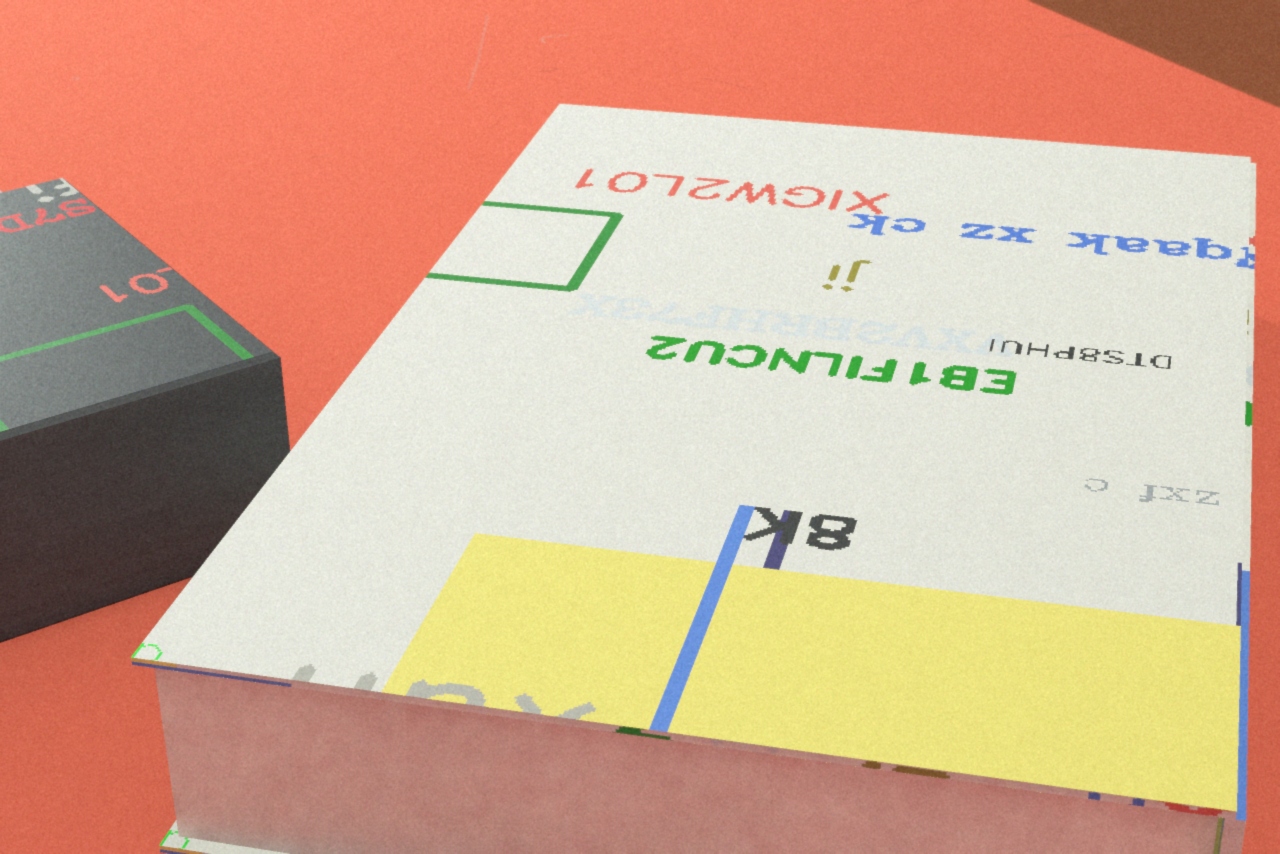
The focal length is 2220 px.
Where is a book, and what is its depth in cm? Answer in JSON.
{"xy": [758, 517], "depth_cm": 26.4}
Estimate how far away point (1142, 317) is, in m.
0.310
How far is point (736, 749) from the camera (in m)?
0.227
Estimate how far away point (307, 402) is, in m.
0.348
